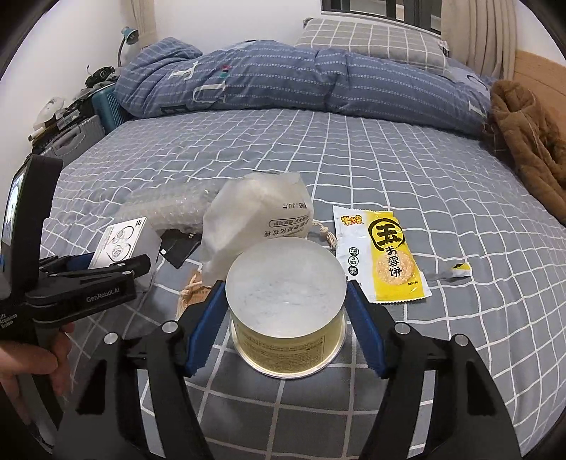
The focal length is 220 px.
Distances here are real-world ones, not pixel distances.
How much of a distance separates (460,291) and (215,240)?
232 mm

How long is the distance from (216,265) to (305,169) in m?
0.25

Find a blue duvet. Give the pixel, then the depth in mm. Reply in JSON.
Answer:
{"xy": [301, 81], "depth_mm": 545}

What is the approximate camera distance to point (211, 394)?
0.372 ft

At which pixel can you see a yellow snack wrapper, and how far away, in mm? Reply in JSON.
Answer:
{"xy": [380, 255], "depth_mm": 197}

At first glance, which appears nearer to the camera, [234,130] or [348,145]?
[348,145]

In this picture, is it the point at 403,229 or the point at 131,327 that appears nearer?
the point at 131,327

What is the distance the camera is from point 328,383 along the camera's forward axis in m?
0.12

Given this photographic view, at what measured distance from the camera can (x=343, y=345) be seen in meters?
0.14

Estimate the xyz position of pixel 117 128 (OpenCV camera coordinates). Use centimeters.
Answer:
(-83.2, -49.9, 73.4)

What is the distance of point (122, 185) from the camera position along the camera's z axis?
12.63 inches

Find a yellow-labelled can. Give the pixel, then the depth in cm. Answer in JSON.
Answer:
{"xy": [286, 318], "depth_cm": 9.6}

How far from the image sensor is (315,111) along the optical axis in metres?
0.62

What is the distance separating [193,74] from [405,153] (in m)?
0.76

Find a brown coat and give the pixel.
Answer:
[527, 134]

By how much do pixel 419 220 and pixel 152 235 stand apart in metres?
0.32

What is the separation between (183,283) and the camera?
188mm

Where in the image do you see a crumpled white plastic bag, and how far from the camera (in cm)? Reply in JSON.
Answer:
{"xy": [255, 219], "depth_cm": 11.5}

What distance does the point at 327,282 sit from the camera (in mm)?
110

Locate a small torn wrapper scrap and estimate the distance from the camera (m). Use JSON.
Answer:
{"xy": [456, 270], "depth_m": 0.176}

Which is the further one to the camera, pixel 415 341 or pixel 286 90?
pixel 286 90

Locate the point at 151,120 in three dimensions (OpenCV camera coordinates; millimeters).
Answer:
(-599, -483, 730)

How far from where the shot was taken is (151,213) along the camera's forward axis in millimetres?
207
